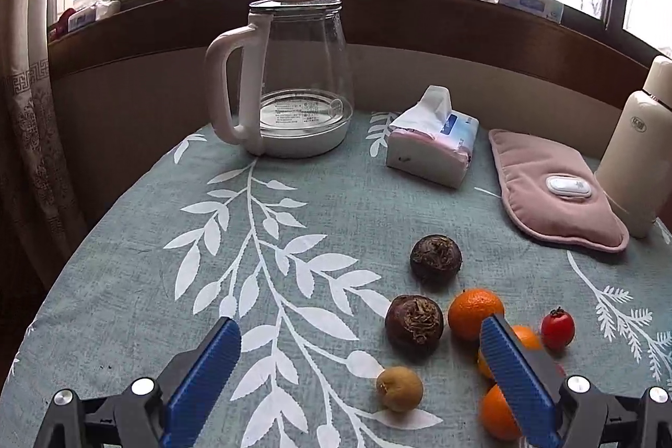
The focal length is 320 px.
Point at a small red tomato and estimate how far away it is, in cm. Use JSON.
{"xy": [556, 326], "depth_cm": 20.1}
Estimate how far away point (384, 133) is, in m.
0.44
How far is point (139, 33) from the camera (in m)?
0.45
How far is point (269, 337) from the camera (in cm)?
20.2
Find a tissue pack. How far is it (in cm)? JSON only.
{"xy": [431, 138], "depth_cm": 33.9}
